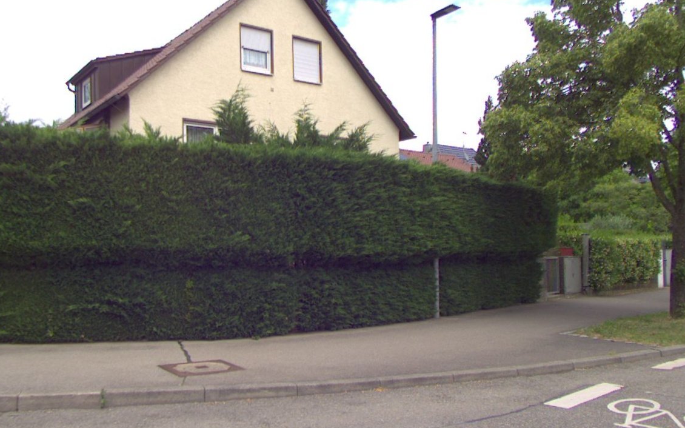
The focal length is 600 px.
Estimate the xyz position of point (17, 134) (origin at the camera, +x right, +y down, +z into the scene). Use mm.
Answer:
(-4329, -1033, 7548)

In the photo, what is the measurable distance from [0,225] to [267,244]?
376 centimetres

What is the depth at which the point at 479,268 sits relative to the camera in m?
14.1

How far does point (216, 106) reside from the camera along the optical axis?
9563 millimetres

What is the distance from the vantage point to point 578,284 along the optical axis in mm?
18997

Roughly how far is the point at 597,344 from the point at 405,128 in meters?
12.8

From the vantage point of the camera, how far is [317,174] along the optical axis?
954 centimetres

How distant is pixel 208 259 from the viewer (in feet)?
28.9

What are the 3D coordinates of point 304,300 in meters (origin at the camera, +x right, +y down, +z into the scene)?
(-0.63, 1.35, 9.75)

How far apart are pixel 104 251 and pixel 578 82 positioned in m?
9.80

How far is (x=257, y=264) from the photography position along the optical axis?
30.7 ft

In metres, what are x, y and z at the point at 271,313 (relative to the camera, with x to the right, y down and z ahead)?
(-1.12, 1.50, 9.36)

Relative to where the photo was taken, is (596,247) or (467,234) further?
(596,247)

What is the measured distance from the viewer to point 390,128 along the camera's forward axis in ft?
68.6

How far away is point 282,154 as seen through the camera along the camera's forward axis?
360 inches

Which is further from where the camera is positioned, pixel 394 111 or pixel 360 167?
pixel 394 111

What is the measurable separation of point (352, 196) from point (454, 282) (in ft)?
13.0

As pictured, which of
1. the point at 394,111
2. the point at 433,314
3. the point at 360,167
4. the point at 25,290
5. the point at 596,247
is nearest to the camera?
the point at 25,290

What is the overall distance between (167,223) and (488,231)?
7799 millimetres

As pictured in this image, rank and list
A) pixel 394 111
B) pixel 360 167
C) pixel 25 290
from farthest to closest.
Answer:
1. pixel 394 111
2. pixel 360 167
3. pixel 25 290

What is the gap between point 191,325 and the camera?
8629 mm

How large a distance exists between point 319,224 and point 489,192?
214 inches

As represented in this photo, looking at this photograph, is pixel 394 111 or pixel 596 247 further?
pixel 394 111
